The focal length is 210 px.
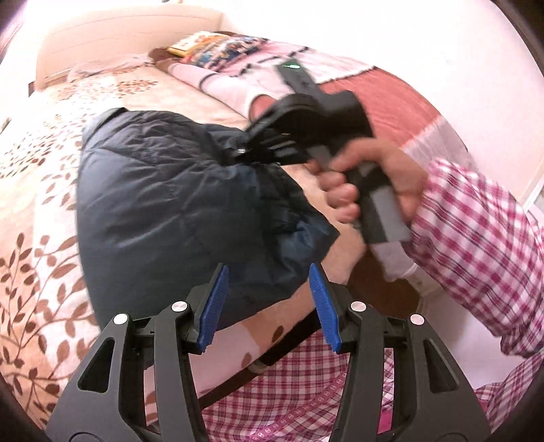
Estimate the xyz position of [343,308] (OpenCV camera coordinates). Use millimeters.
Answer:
(32, 38, 78)

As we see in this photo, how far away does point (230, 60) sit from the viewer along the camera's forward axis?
78.6cm

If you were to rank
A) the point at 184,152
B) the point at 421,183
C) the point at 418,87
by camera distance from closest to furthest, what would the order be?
the point at 421,183
the point at 184,152
the point at 418,87

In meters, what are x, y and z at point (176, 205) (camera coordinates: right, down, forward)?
(-0.079, -0.012, 0.166)

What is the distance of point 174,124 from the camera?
212mm

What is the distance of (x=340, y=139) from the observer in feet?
0.489

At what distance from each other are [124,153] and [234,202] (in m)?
0.130

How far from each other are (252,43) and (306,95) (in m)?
1.071

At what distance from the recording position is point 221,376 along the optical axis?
193 mm

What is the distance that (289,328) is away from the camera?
262mm

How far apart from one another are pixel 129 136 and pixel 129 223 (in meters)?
0.110

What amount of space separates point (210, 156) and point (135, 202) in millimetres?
106

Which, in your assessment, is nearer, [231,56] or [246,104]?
[246,104]

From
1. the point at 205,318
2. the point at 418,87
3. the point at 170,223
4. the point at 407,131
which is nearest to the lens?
the point at 205,318

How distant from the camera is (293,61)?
0.525 feet

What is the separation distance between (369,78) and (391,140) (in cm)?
39.1

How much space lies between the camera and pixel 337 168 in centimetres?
15.3

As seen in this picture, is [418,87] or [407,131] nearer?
[407,131]

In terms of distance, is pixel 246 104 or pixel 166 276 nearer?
pixel 166 276

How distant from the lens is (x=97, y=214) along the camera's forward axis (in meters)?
0.130

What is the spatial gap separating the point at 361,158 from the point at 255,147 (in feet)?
0.338

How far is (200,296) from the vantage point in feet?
0.287

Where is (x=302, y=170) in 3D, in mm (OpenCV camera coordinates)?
(79, -116, 476)
